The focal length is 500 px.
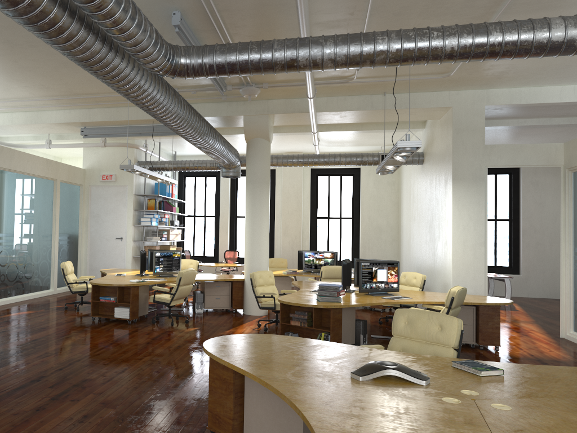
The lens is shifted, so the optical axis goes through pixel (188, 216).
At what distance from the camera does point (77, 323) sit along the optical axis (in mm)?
9070

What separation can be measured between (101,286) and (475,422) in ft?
25.3

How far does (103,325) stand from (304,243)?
31.1ft

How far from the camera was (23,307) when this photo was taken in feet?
35.3

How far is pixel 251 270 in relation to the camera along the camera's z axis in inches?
412

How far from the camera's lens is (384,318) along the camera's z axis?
9.64 meters

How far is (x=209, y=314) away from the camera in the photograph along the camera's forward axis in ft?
34.2

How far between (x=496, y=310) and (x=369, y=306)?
404 centimetres

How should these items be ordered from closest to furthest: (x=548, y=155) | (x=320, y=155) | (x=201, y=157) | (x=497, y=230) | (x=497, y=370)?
(x=497, y=370) < (x=548, y=155) < (x=320, y=155) < (x=201, y=157) < (x=497, y=230)

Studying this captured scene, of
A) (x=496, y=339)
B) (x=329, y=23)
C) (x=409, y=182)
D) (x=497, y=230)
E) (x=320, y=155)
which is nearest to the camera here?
(x=329, y=23)

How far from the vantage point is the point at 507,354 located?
7.32 meters

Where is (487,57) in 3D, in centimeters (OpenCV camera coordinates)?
(281, -149, 469)

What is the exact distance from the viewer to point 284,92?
9645mm

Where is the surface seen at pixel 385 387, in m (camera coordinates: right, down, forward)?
(1.23, 1.07, 3.13)

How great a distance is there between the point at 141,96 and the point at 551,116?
9978 mm

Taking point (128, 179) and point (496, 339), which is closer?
point (496, 339)

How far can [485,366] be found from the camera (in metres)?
3.55

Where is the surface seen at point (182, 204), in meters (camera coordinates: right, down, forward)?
(-0.21, -0.44, 18.02)

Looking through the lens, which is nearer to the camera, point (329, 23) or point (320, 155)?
point (329, 23)

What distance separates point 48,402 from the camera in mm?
4866

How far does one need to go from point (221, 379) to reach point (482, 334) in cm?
554

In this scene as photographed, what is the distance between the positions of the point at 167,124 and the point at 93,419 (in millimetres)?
4548

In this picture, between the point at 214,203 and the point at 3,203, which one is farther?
the point at 214,203
